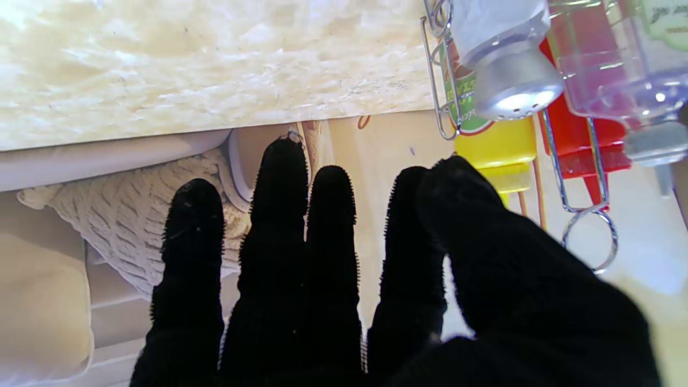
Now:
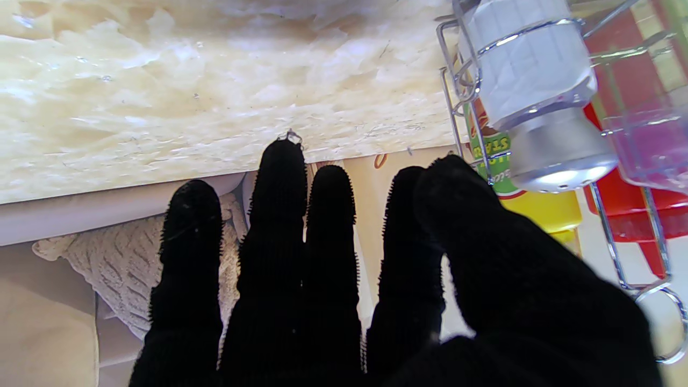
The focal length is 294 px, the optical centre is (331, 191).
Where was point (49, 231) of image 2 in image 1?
[33, 181]
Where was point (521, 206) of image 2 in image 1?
[486, 142]
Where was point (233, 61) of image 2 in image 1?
out of view
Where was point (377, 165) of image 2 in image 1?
[361, 126]
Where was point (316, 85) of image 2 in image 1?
[303, 27]
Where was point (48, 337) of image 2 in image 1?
[39, 282]
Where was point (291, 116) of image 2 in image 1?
[277, 63]
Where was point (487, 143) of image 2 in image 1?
[458, 85]
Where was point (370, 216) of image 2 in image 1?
[352, 175]
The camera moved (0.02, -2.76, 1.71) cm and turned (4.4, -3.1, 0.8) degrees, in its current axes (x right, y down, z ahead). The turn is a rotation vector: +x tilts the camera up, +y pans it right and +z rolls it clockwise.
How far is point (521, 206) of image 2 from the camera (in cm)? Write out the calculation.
Match in image 1: (486, 142)
Lens distortion: small
Corrected for the turn = (486, 142) rotated by (-4.4, 3.1, -0.8) degrees = (505, 162)
Disparity in y = 162 - 206 = -44 px
Pixels from centre = 162 - 191 = -29 px
Depth = (focal length × move down - pixels from centre × move ahead) / disparity = (294 × (-2.76) - (-29) × 1.71) / (-44) = (-811.44 - (-49.59)) / (-44) = -761.85 / (-44) = 17.3 cm
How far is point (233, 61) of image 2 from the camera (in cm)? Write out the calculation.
Match in image 1: out of view, so can't triangulate
Depth by eye ≈ 15.8 cm
